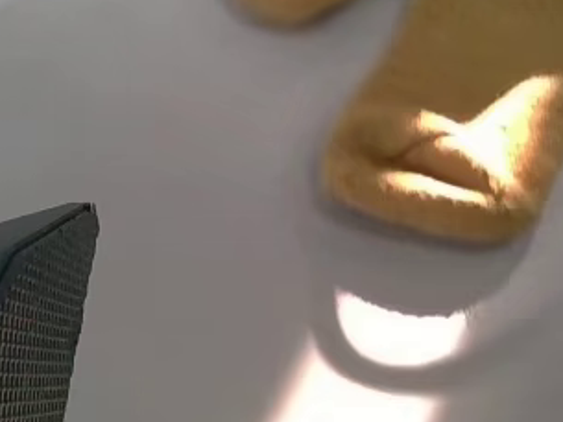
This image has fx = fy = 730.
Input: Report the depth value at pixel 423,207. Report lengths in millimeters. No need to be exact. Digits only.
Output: 234
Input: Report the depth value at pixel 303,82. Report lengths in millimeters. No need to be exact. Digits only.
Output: 289
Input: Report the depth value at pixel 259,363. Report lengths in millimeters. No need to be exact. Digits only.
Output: 214
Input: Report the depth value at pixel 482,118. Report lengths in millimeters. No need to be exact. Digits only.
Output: 256
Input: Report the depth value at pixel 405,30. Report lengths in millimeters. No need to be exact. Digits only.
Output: 294
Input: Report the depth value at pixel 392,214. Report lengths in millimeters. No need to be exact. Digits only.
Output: 238
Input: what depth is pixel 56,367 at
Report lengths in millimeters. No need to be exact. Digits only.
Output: 88
